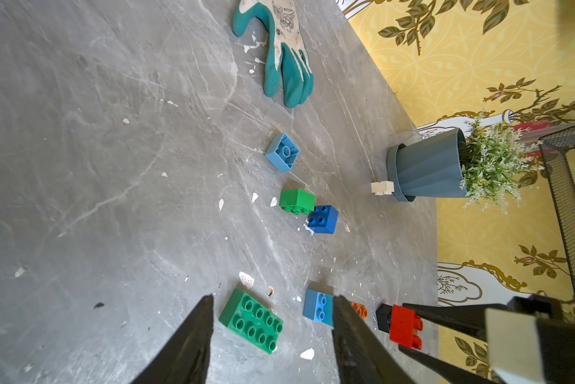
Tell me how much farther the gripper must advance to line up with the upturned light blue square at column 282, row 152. 186 mm.
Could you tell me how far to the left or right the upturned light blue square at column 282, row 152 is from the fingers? Right: 16 mm.
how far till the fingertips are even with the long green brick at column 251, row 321 68 mm.
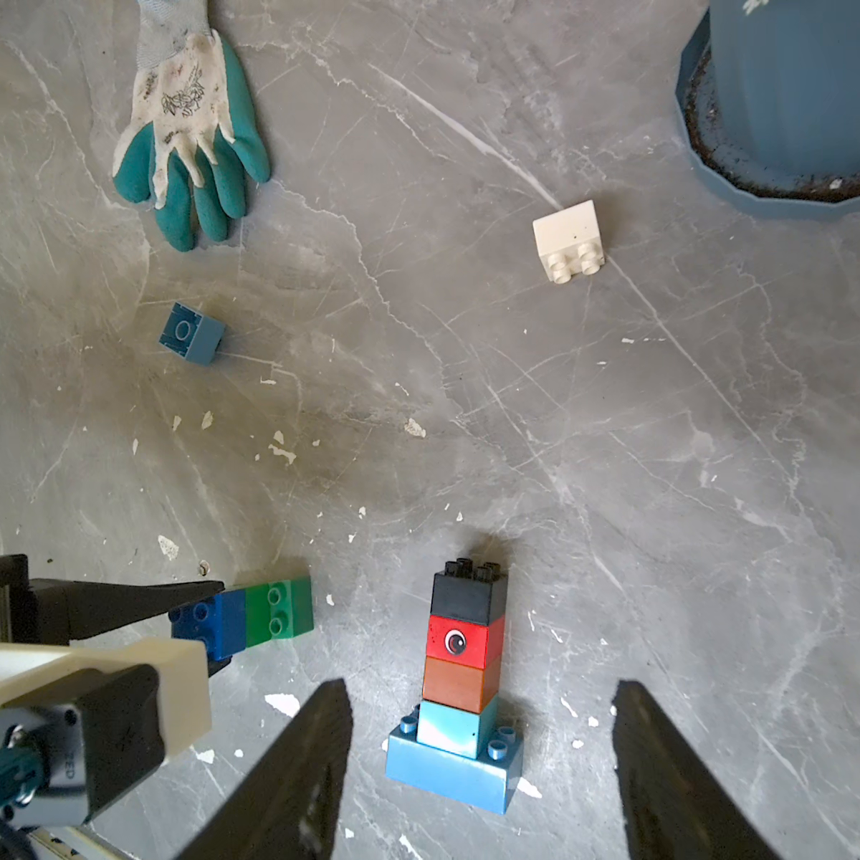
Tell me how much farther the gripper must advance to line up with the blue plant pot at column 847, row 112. 163 mm.
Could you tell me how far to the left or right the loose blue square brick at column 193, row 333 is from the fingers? Left: 200 mm.
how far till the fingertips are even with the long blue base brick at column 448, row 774 79 mm.
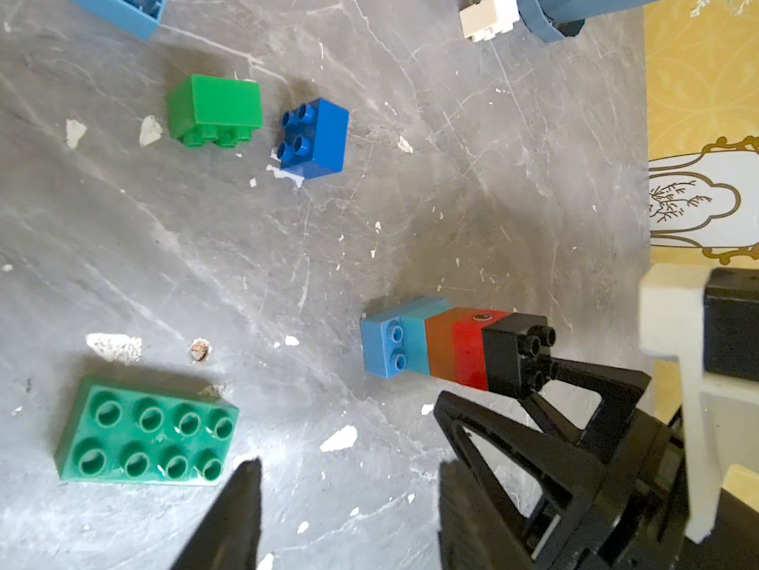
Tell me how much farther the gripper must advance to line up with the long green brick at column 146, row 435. 62 mm.
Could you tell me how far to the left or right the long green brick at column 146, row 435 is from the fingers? Left: 79 mm.
